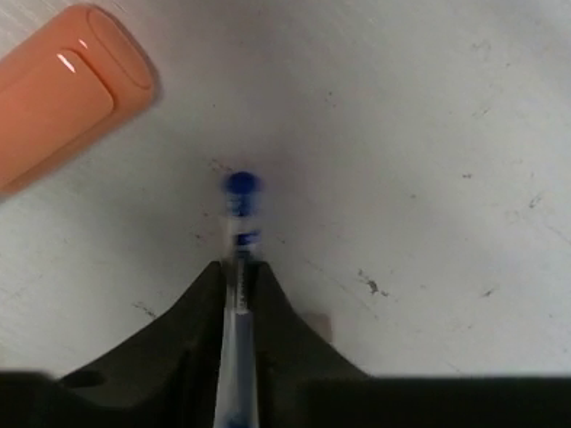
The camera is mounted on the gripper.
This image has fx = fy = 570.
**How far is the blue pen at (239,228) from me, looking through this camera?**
roughly 14.1 centimeters

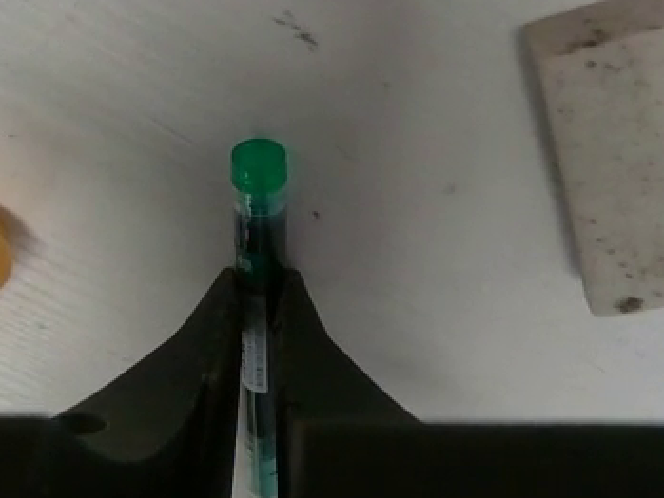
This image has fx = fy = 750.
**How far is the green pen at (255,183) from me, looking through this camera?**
roughly 12.6 centimeters

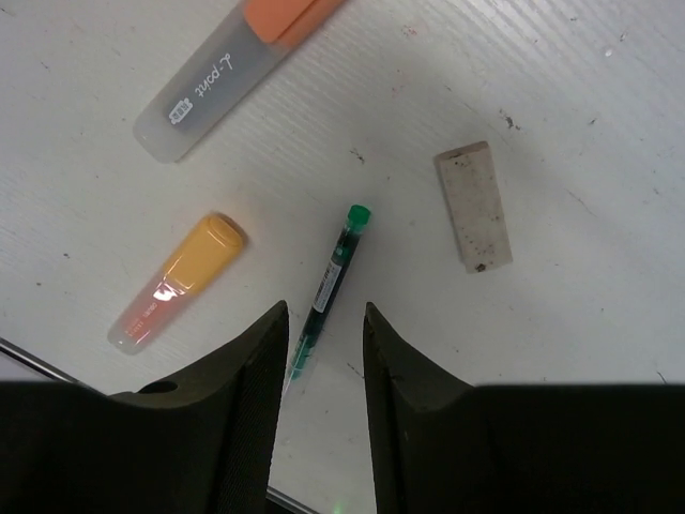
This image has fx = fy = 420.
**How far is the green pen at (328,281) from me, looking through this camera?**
roughly 21.0 centimeters

